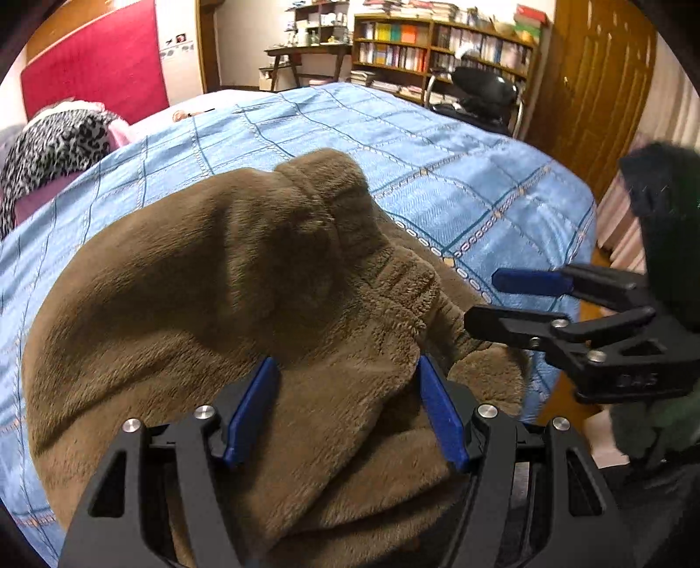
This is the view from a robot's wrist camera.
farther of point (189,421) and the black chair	black chair
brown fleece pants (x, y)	(245,315)
